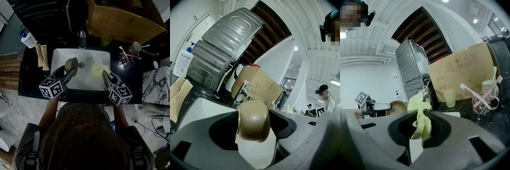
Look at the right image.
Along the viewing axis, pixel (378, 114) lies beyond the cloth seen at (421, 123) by 97 mm.
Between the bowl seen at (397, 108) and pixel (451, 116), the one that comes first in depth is pixel (451, 116).
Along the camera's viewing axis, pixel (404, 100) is 2439 mm out.
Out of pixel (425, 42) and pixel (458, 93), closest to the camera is pixel (458, 93).
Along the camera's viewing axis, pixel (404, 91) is 2519 mm out.
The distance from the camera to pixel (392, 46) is 1309 mm.
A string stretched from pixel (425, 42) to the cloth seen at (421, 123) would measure 1995 mm.
